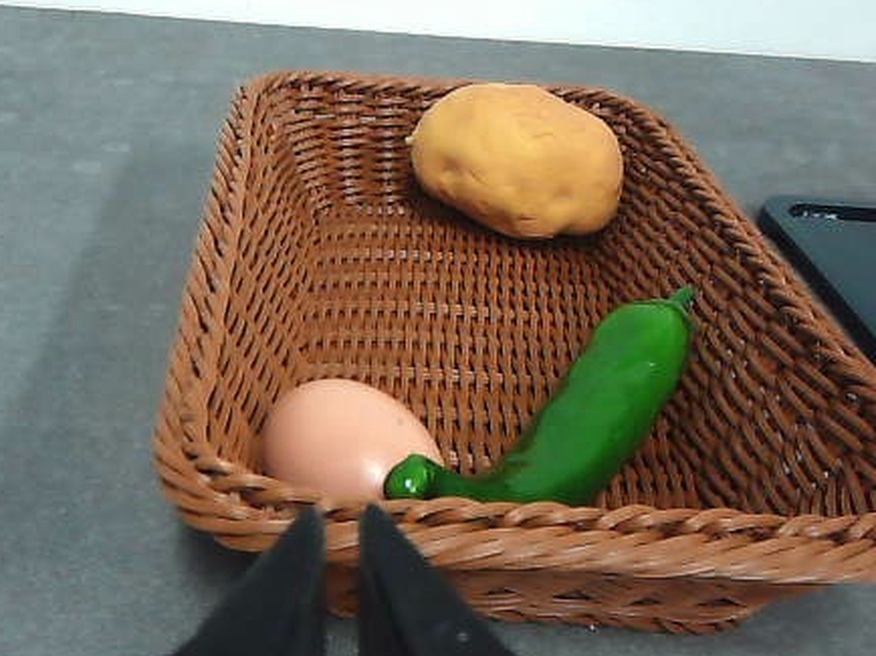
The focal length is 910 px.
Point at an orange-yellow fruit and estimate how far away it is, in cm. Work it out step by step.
Pixel: (519, 162)
Opposite edges: (424, 112), (617, 209)
Apparent size = sqrt((617 - 424)^2 + (209 - 112)^2) = 216 px
Actual size: about 9.3 cm
Depth = focal length * actual size / apparent size = 910 * 9.3 / 216 = 39.2 cm
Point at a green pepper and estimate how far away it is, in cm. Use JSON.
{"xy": [580, 414], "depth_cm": 27.2}
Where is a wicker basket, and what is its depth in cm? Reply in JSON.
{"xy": [289, 214], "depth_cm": 39.1}
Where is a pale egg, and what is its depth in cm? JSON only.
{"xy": [348, 441], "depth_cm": 24.1}
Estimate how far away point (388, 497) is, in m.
0.211
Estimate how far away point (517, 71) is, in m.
0.663
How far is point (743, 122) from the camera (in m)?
0.607
